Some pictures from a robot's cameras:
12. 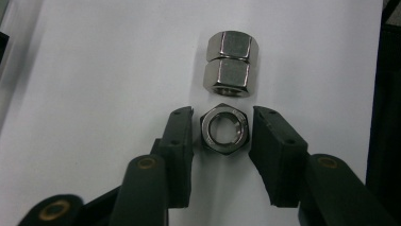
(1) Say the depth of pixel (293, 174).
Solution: Approximately 7 centimeters
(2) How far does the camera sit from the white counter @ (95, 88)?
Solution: Approximately 12 centimeters
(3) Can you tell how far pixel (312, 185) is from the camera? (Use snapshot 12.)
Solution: Approximately 6 centimeters
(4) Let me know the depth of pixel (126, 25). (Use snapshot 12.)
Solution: Approximately 12 centimeters
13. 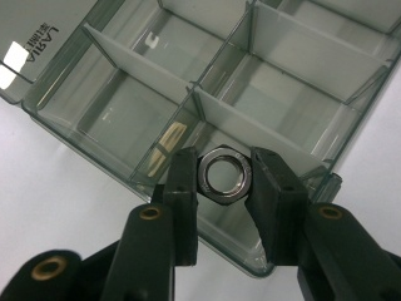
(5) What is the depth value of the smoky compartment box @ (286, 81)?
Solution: Approximately 15 centimeters
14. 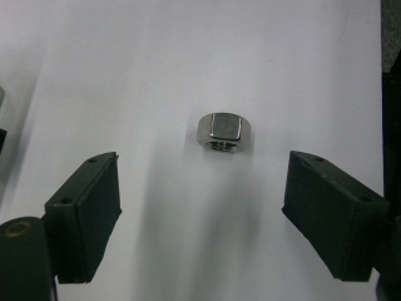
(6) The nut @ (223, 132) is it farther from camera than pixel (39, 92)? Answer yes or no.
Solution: No
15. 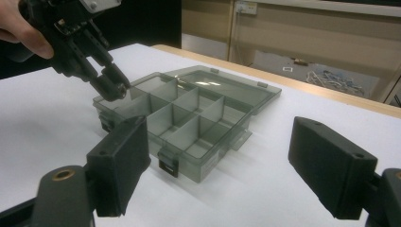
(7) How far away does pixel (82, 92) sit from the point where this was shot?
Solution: Approximately 39 centimeters
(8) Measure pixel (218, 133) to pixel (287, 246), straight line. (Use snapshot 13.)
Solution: Approximately 9 centimeters
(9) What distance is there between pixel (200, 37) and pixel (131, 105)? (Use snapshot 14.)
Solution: Approximately 5 centimeters
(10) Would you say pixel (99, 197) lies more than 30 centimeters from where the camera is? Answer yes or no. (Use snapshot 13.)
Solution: No
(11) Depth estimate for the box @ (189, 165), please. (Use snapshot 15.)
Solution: Approximately 22 centimeters
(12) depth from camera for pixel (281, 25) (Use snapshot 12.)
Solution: Approximately 12 centimeters
